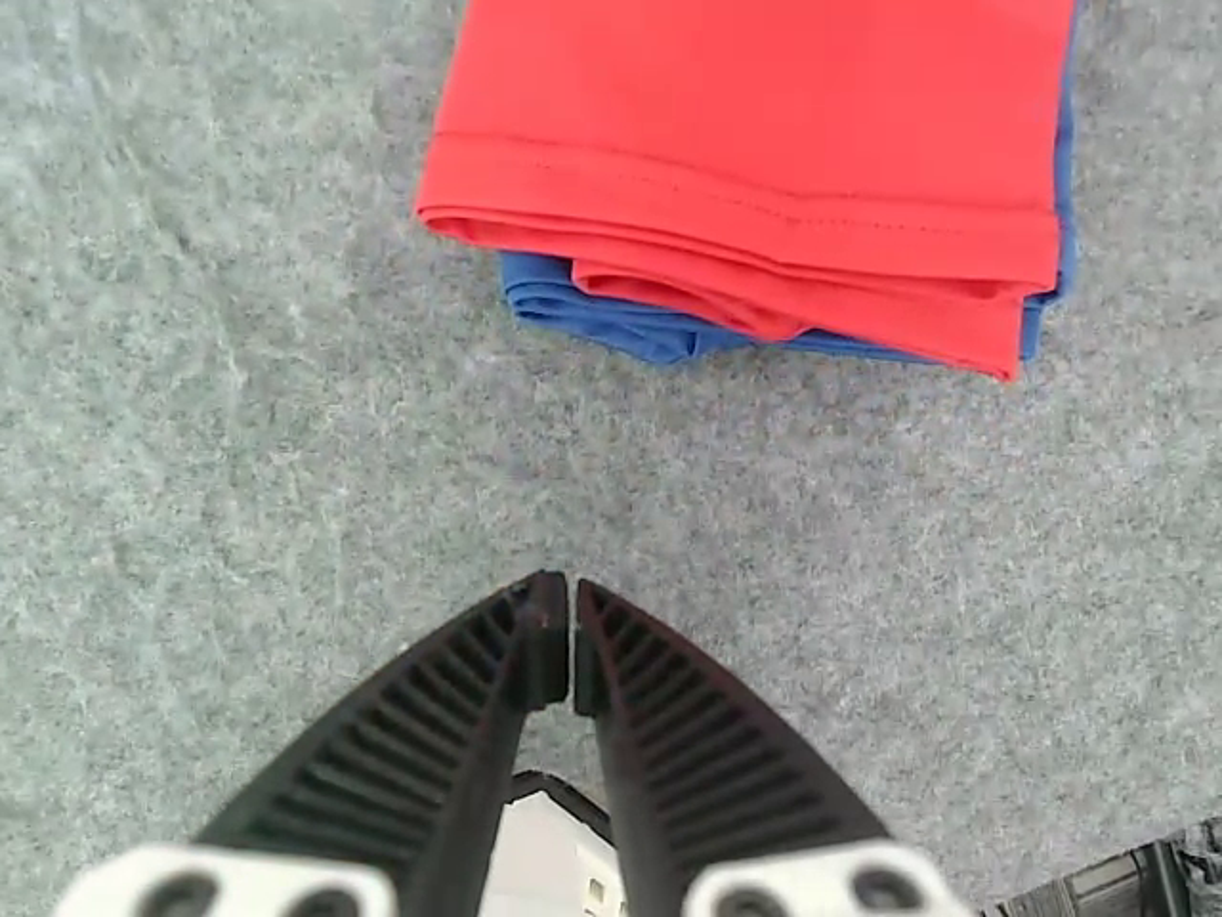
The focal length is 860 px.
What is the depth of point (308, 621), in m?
0.242
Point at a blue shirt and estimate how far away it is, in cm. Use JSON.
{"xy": [631, 331], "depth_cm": 23.0}
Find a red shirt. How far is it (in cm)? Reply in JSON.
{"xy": [764, 115], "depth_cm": 18.5}
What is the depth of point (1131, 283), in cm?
24.9
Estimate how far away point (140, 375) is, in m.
0.235
